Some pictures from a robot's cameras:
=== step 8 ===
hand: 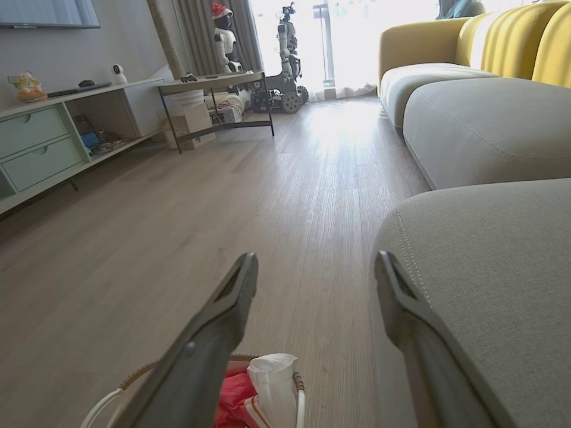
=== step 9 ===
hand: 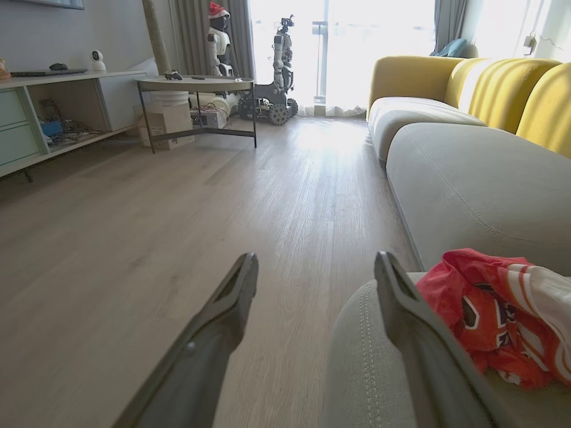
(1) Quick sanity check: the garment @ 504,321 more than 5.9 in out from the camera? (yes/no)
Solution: Yes
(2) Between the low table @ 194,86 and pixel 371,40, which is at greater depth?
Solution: Pixel 371,40 is deeper.
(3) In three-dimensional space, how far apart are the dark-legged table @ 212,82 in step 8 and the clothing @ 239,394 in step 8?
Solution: Straight line: 85.5 in.
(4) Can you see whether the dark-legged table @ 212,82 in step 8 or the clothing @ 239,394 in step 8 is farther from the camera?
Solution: The dark-legged table is the farther one.
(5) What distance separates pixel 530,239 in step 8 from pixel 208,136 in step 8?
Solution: I get 104.5 in.
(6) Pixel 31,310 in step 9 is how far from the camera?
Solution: Around 35.0 in.
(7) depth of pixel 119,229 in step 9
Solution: Close to 50.8 in.
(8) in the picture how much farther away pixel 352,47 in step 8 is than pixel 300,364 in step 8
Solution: Roughly 114.4 in farther from the camera.
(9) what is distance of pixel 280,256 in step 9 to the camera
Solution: Pixel 280,256 in step 9 sits about 42.6 in away.
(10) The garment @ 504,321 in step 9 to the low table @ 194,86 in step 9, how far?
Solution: approx 86.4 in
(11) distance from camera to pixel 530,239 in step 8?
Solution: Close to 11.9 in.
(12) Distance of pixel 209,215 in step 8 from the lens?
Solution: Its depth is about 53.2 in.
